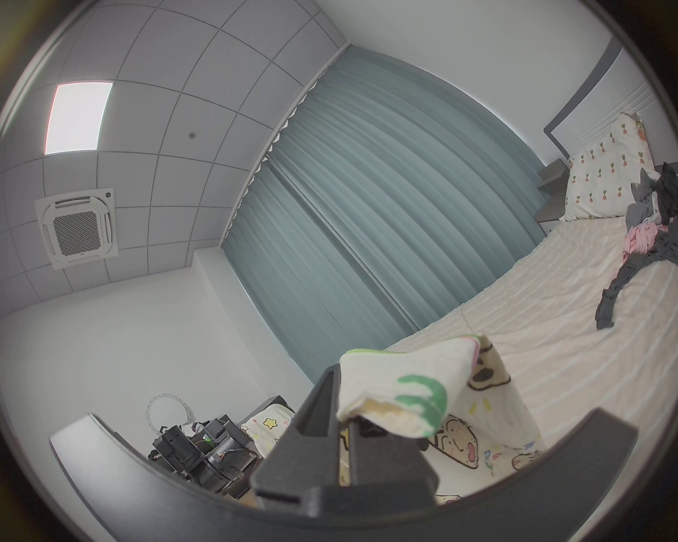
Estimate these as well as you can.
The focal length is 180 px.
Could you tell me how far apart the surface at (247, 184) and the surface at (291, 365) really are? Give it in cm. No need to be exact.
They're about 250 cm apart.
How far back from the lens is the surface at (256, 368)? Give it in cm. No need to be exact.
Roughly 201 cm from the viewpoint.
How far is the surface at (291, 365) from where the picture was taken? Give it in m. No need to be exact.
That's 2.25 m.
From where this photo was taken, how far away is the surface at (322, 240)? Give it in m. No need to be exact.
Depth: 1.77 m.
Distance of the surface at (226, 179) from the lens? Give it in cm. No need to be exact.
The surface at (226, 179) sits about 189 cm away.
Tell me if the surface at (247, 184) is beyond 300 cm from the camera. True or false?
false
